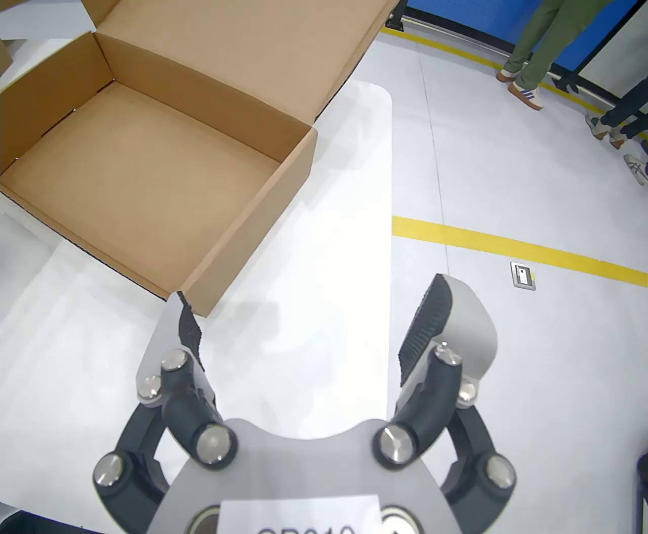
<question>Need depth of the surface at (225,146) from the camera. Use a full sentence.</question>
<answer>The camera sees the surface at (225,146) at a depth of 30.0 cm.</answer>
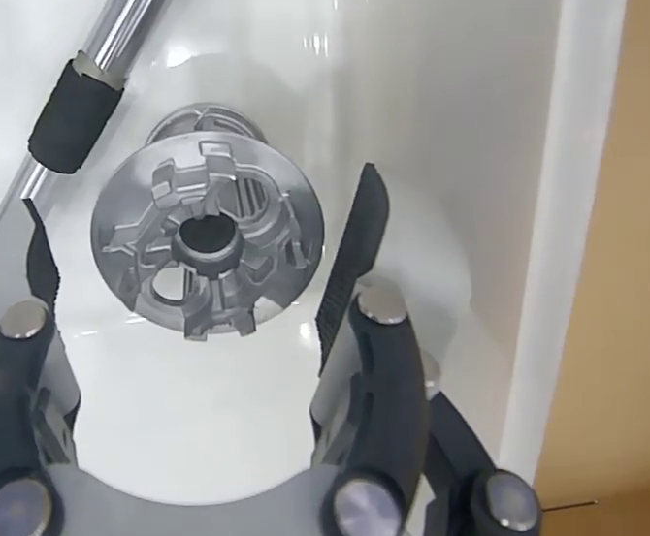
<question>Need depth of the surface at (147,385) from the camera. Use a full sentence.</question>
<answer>The camera sees the surface at (147,385) at a depth of 21.6 cm.</answer>
